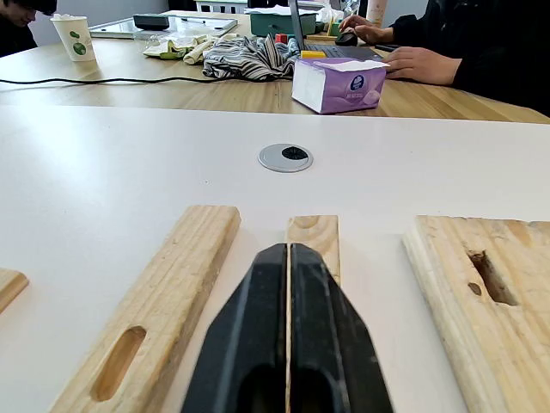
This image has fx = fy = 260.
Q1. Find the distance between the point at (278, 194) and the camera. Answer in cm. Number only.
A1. 23.8

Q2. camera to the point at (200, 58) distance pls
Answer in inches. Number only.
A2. 24.9

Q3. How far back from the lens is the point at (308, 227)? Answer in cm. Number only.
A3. 15.2

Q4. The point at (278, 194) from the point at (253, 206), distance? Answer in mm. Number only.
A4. 28

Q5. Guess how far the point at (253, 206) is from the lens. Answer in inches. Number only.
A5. 8.8

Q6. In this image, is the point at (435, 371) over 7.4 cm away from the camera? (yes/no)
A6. Yes

